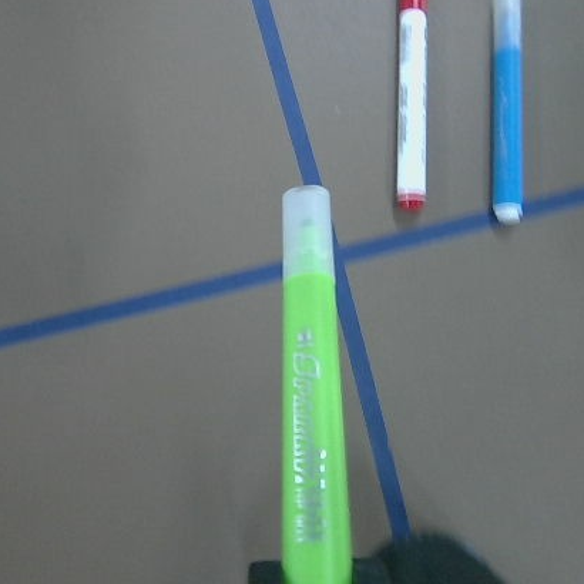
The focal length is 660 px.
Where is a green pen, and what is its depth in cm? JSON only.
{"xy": [315, 473], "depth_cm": 17.7}
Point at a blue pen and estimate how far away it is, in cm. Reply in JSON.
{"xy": [507, 7], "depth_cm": 39.1}
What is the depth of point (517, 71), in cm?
38.2
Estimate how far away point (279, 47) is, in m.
0.393
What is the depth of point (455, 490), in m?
0.363
